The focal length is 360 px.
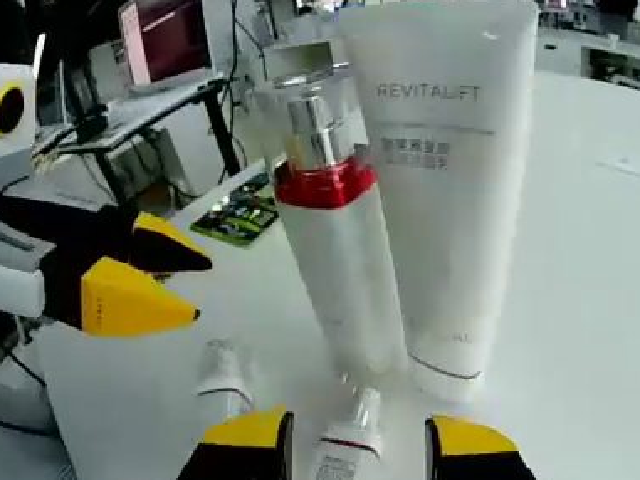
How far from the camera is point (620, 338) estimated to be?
0.530ft

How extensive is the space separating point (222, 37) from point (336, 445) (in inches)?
25.40

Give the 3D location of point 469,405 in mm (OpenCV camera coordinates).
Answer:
(79, 90, 165)

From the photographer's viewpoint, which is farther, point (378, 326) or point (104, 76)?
point (104, 76)

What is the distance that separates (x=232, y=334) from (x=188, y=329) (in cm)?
4.5

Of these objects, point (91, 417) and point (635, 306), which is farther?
point (91, 417)

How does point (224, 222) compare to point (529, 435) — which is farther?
point (224, 222)

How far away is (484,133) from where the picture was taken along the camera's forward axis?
8.6 centimetres

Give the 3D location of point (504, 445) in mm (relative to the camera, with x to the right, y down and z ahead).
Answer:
(49, 57, 76)

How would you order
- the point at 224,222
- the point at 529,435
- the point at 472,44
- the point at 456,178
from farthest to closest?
1. the point at 224,222
2. the point at 529,435
3. the point at 456,178
4. the point at 472,44

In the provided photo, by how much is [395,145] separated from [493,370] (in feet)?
0.489

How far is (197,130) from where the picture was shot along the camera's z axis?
1762mm

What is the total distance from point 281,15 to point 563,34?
13.073ft

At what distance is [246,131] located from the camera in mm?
3103

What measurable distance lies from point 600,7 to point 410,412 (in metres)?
4.315

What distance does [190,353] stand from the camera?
0.807 feet

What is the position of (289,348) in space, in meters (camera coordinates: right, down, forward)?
(-0.021, 0.072, 0.230)

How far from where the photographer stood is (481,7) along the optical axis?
0.069 m

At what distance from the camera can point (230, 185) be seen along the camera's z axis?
0.480 metres

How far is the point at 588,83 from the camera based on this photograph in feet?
2.164

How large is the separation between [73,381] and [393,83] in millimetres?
337

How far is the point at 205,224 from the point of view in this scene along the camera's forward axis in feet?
1.323

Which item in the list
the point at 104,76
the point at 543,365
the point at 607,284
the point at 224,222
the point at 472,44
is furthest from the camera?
the point at 104,76
